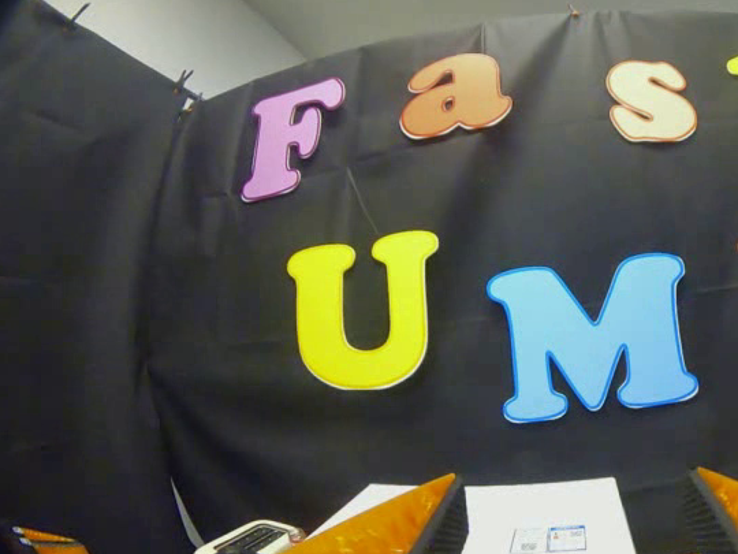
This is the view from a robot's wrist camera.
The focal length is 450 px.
> For my depth test, please say which of the spot at (633, 199) and the spot at (529, 532) is the farther object.
The spot at (633, 199).
> For my depth test, please say which of the spot at (649, 80) and the spot at (204, 233) is the farther object.
The spot at (204, 233).
> Guess how far the spot at (614, 38) is from the lens. No need to be exact.
723 millimeters.
> What is the distance between the camera and the spot at (291, 320)? No need to be exact.
848 millimeters.
> From this vantage point, how far off is the spot at (297, 182)? No need to be exact.
915 millimeters.
